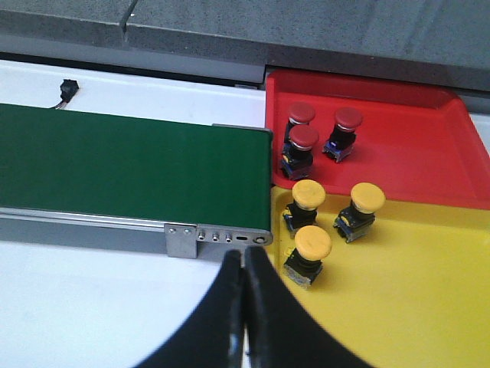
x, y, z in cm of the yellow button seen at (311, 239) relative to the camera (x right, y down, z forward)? [7.0, 6.5, 38.3]
